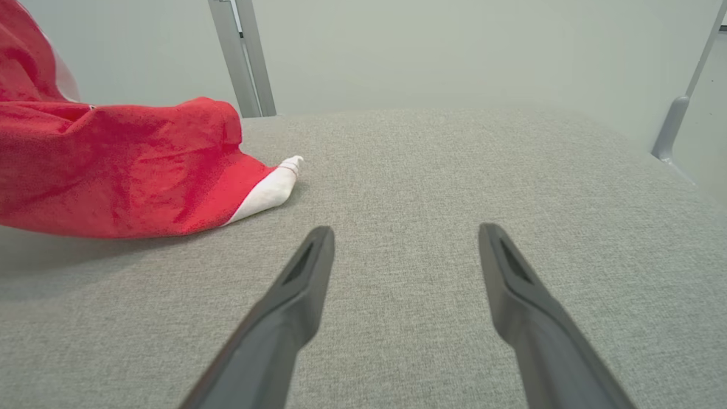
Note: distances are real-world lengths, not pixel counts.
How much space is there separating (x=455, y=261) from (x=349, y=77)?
2.022 ft

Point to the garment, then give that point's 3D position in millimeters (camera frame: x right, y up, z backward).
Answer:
(68, 157), at (-172, 28, -221)

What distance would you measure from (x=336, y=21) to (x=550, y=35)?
434 millimetres

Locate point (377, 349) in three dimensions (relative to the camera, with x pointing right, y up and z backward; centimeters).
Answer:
(0.7, -7.7, -19.3)

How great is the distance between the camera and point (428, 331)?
0.651 ft

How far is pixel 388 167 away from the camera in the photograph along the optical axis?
0.331 m

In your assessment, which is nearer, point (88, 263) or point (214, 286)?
point (214, 286)

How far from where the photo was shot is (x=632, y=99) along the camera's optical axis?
2.593 ft

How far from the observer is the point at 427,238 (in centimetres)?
25.4

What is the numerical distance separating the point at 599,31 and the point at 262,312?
35.31 inches

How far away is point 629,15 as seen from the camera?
69.1cm

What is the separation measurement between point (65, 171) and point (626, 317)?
339mm

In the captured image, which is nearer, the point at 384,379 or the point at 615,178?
the point at 384,379

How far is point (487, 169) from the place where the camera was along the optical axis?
324 mm

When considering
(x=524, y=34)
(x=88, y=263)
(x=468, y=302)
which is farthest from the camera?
(x=524, y=34)

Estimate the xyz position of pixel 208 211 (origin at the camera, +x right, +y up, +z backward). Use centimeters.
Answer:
(-11.0, -0.5, -26.9)

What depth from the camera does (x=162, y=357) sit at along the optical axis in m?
0.198

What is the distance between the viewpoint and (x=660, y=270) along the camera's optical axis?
22.0cm
